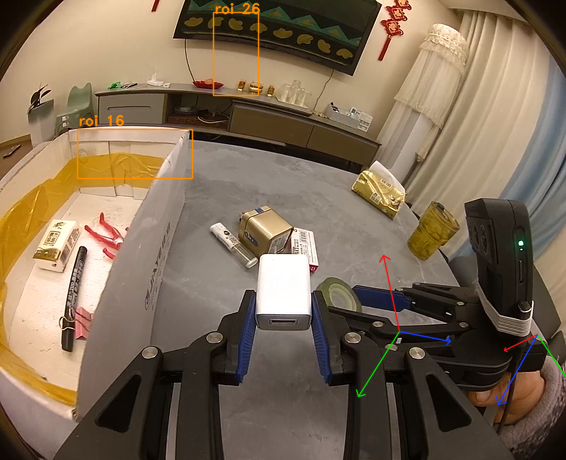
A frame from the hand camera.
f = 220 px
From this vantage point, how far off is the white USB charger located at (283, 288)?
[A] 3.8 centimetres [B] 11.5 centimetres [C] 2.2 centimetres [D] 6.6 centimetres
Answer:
[B]
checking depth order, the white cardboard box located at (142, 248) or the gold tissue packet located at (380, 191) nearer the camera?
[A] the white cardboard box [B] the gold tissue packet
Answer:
[A]
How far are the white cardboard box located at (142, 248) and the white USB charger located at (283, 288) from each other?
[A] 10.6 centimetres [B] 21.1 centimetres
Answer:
[A]
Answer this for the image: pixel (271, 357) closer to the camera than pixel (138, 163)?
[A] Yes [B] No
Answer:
[A]
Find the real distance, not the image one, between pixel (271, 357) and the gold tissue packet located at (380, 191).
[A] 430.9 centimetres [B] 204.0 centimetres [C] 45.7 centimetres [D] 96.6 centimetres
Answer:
[C]
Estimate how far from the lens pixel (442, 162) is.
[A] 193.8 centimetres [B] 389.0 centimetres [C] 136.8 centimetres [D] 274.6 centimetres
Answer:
[C]
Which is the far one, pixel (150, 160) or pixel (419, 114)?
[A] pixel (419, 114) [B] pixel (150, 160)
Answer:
[A]
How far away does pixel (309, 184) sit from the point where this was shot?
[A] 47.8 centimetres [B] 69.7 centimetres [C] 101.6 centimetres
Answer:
[A]
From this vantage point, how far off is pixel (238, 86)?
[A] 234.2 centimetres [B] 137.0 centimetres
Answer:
[B]
